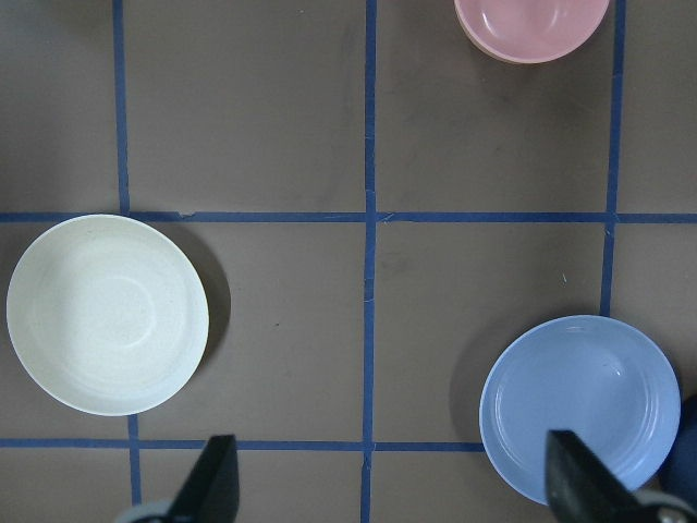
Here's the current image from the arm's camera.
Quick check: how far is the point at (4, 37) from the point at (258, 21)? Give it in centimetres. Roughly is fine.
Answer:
It comes to 25 centimetres.
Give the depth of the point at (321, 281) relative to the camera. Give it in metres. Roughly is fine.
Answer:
Around 0.51 metres.
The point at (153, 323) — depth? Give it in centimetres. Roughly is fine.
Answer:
52 centimetres, roughly.
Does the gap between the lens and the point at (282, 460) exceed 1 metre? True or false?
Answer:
False.
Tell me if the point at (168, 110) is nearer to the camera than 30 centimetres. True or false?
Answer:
False.
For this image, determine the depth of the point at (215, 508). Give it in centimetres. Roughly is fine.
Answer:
I'd say 12 centimetres.
